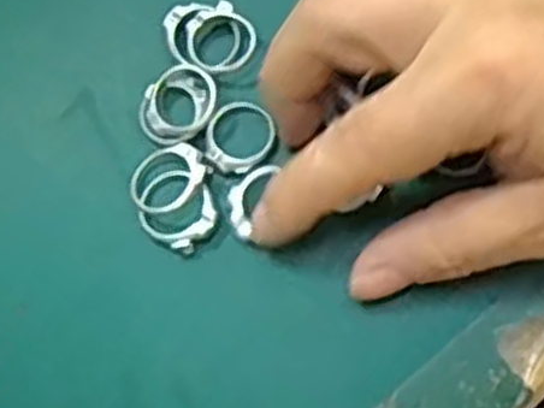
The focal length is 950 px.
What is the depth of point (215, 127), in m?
0.268
